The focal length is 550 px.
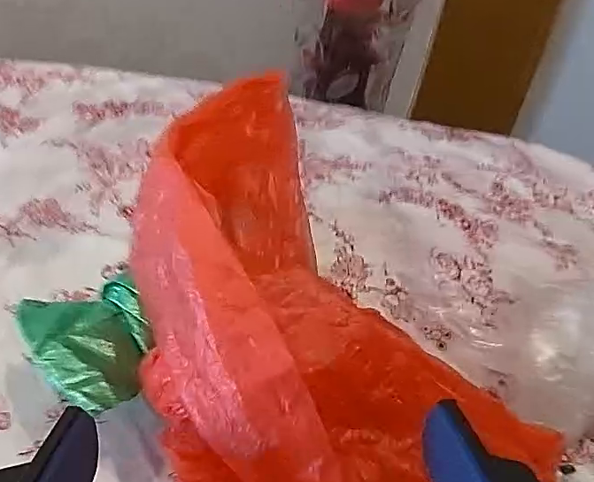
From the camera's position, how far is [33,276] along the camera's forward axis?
0.20 m

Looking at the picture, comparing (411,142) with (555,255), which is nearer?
(555,255)

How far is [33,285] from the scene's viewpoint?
20.1 cm

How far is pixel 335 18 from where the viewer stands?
0.41 metres

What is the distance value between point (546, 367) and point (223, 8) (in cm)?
68.1

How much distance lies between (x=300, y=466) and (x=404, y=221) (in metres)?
0.18

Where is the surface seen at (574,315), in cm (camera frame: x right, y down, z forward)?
(10.4, 2.6, 18.5)

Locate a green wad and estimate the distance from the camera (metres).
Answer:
[88,342], 0.151 metres

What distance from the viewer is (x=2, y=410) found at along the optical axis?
15.9 centimetres

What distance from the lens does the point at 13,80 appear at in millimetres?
324

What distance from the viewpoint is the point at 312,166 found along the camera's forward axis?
299mm

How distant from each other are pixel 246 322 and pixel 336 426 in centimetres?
3.4

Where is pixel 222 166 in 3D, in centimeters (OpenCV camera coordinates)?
(-2.1, -2.1, 15.5)

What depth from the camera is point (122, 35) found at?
29.37 inches

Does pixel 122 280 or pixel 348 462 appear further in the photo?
pixel 122 280

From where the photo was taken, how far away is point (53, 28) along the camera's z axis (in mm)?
736

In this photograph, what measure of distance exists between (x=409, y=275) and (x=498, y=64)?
600mm

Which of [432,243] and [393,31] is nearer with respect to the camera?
[432,243]

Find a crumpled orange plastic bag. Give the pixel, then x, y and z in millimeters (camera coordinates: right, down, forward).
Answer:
(266, 333), at (-7, 20, 116)
